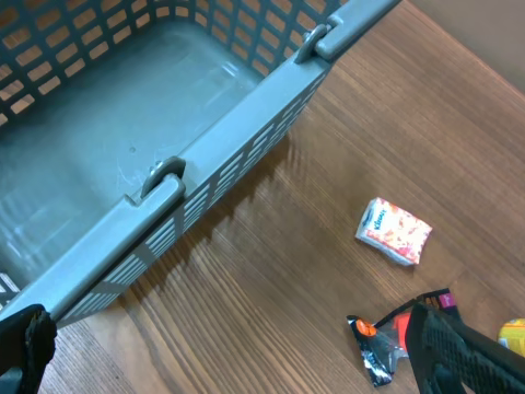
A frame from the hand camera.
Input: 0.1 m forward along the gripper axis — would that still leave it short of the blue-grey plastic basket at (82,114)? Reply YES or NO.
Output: YES
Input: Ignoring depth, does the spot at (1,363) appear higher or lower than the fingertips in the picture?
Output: lower
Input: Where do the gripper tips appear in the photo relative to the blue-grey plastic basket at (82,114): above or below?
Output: below
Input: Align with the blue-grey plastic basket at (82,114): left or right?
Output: left
